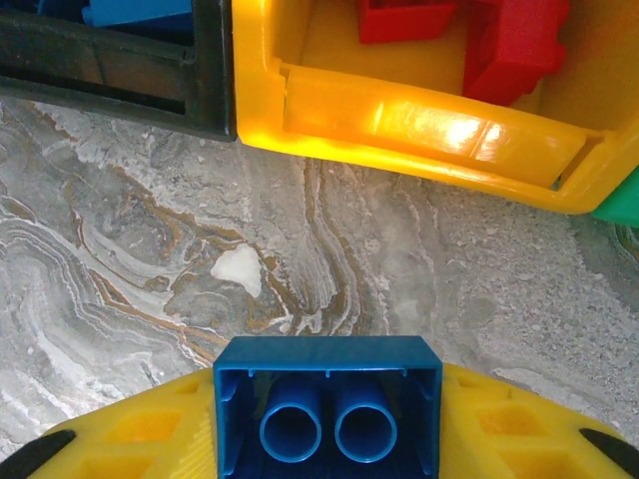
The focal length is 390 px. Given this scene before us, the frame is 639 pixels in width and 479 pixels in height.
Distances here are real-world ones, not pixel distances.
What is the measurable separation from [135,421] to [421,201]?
12.5 cm

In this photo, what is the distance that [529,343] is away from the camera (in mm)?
155

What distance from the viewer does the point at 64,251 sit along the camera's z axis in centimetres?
15.7

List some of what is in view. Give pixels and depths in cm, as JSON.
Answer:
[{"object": "yellow bin", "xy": [429, 125], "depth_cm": 11.6}, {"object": "blue lego", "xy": [327, 404], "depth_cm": 8.9}]

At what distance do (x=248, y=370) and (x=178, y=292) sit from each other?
79 millimetres

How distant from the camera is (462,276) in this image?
6.16 inches

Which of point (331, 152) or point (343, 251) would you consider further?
point (343, 251)

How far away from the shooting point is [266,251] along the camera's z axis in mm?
157

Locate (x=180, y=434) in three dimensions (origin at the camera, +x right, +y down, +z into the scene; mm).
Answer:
(-23, 32, 64)

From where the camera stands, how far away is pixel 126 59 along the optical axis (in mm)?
118

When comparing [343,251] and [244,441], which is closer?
[244,441]

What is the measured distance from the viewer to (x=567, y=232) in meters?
0.158

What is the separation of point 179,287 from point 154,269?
0.013m

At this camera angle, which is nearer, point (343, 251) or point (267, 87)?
point (267, 87)

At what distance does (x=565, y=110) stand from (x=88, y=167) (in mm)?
184

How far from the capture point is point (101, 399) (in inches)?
6.06

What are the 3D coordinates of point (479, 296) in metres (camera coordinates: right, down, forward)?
(0.064, 0.023, 0.156)

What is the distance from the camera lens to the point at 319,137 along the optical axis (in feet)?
0.404
